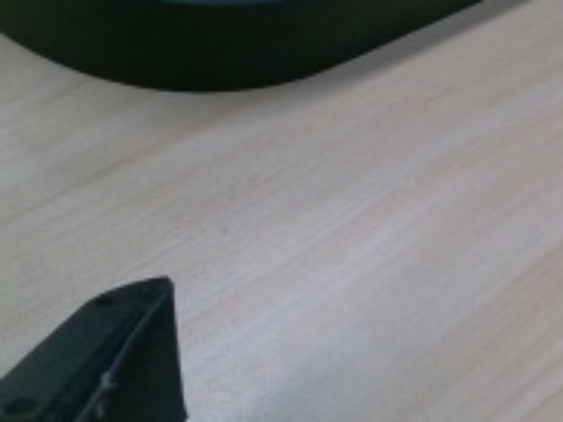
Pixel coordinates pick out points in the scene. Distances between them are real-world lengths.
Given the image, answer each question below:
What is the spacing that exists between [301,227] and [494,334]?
5.4 cm

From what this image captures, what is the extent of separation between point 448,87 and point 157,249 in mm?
101

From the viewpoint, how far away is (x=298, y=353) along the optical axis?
147mm

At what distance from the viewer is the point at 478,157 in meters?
0.186

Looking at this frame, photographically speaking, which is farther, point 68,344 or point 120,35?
point 120,35

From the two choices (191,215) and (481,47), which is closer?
(191,215)

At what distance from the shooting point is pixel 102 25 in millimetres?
171

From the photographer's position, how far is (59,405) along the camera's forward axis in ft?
0.221

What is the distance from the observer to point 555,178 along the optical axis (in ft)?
0.606

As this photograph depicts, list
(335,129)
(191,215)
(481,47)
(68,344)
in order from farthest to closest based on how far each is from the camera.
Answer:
(481,47) > (335,129) > (191,215) > (68,344)

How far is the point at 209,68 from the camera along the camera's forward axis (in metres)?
0.181

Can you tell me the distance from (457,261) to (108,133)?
94 millimetres

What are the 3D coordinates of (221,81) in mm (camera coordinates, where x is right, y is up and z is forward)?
(-15, 34, 185)

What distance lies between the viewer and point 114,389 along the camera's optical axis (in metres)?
0.076

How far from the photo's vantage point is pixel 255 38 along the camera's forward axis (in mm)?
176

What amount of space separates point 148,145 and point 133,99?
0.015 m

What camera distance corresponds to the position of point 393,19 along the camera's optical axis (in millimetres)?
200

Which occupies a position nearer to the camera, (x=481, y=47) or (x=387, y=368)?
(x=387, y=368)

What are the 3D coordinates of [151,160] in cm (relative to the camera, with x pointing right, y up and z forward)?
(-3.2, 1.2, 17.3)

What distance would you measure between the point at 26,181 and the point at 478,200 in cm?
11.4

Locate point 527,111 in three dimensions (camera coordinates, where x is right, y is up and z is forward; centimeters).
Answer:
(7.5, 3.0, 19.9)

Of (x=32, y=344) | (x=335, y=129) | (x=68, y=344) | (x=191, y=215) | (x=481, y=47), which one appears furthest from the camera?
(x=481, y=47)

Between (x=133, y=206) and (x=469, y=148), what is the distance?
0.093 metres
